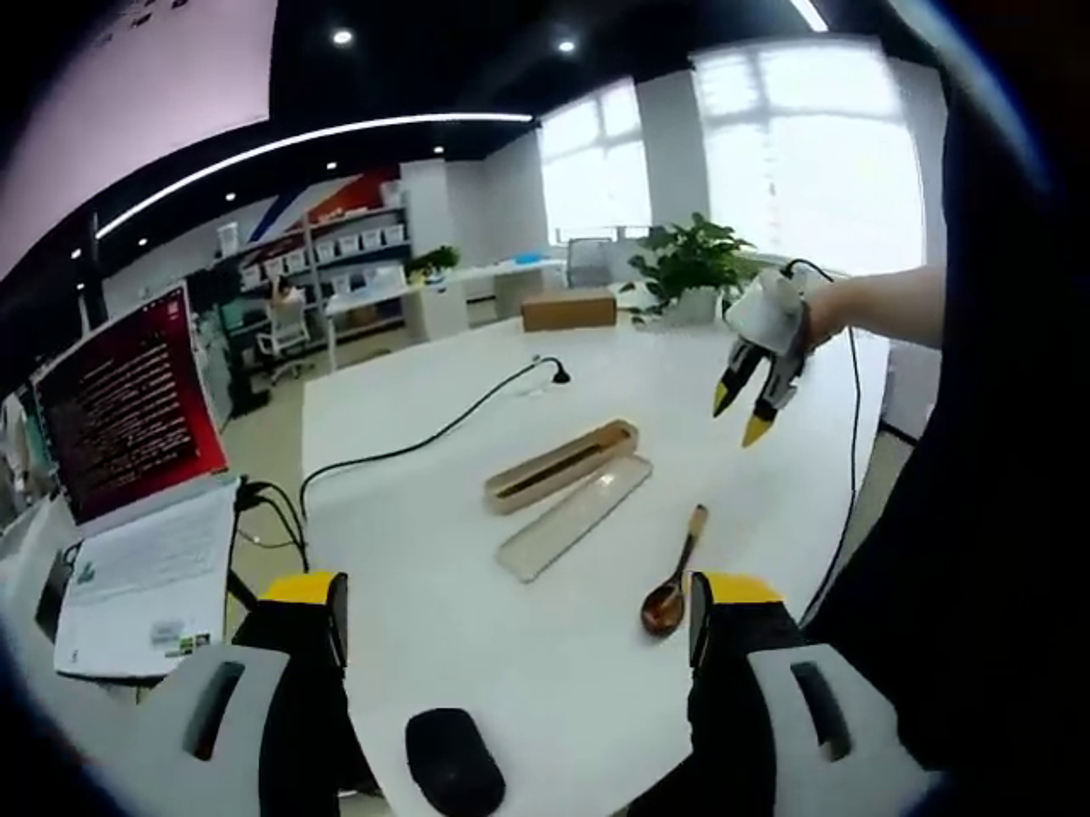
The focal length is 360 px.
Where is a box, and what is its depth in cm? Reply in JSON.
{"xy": [569, 307], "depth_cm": 110.1}
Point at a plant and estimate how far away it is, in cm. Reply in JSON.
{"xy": [699, 256], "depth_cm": 98.6}
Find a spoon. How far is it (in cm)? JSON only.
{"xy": [665, 605], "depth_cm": 27.0}
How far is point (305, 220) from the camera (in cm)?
392.9
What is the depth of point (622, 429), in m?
0.529
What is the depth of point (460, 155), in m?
4.693
